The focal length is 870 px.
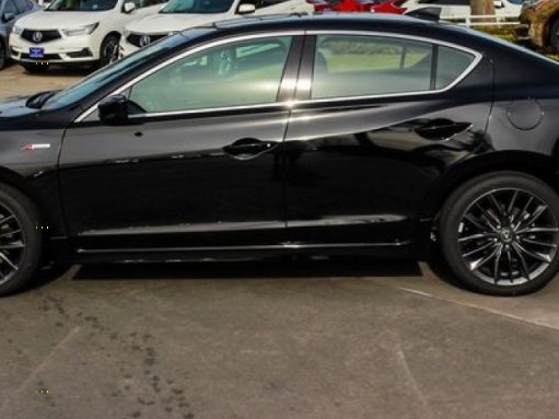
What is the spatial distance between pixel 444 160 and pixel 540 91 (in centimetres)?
70

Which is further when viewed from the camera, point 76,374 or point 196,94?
point 196,94

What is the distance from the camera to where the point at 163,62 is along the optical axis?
5.05m

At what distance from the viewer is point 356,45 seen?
511cm

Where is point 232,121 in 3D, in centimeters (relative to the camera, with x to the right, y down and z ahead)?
(-27, -50, 493)

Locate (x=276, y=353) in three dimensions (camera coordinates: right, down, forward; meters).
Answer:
(-0.02, 0.72, 4.40)

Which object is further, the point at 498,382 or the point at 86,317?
the point at 86,317

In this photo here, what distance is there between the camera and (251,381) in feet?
13.5

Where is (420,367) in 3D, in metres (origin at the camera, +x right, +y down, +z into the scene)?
(0.68, 0.75, 4.24)

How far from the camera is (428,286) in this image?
5349 millimetres

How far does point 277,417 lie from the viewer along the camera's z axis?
12.4ft

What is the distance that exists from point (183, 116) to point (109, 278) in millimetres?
1239

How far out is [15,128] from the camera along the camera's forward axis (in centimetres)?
499

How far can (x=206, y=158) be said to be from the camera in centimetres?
490

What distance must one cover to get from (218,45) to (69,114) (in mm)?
956

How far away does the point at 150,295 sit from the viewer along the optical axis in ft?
17.1

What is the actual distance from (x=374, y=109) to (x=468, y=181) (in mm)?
685

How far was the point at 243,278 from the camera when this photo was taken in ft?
18.1

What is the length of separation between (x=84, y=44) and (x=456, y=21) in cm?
894

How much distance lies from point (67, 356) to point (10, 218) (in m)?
1.05
